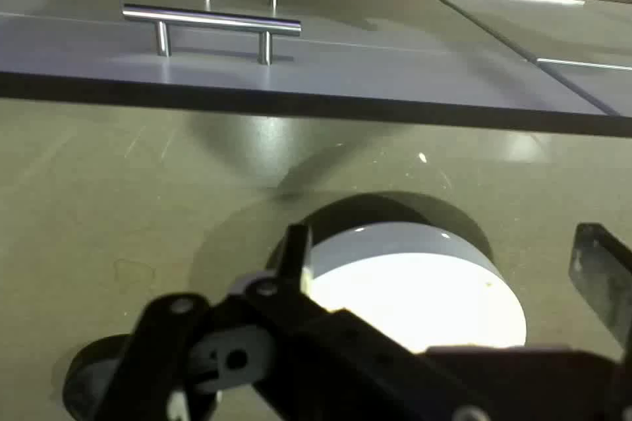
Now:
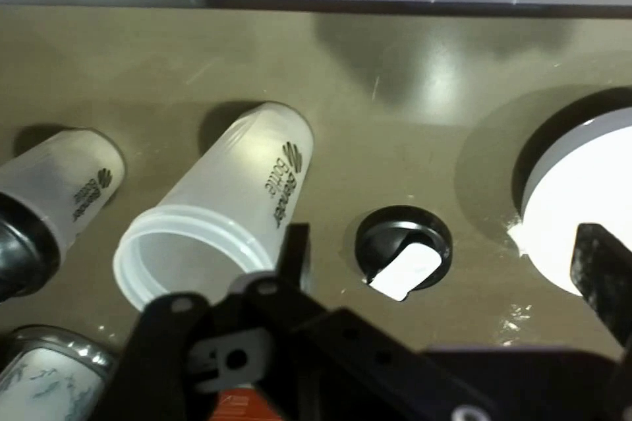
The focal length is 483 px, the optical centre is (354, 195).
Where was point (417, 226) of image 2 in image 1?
hidden
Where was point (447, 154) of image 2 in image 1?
[177, 271]
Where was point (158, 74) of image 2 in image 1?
out of view
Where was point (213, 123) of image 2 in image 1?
out of view
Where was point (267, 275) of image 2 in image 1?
on the gripper
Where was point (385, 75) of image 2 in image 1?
[67, 176]
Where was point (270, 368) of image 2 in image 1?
on the gripper
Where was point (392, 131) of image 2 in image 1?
[94, 246]
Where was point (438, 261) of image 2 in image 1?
hidden
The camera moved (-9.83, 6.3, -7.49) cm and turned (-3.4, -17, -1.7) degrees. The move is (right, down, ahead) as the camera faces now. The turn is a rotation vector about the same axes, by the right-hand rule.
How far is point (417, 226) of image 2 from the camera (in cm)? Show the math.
Same point in image 1: hidden, so can't triangulate
Depth ~ 43.6 cm
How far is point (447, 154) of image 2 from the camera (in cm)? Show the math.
Same point in image 1: (177, 271)
Lens distortion: small
Corrected for the turn = (177, 271) rotated by (3.4, 17, 1.7) degrees = (327, 235)
Parallax in x = 327 - 447 = -120 px
Pixels from centre = 327 - 354 = -27 px
Depth = (focal length * move right - pixels from centre * move ahead) / parallax = (483 * (-9.83) - (-27) * (-7.49)) / (-120) = (-4747.89 - 202.23) / (-120) = -4950.12 / (-120) = 41.3 cm
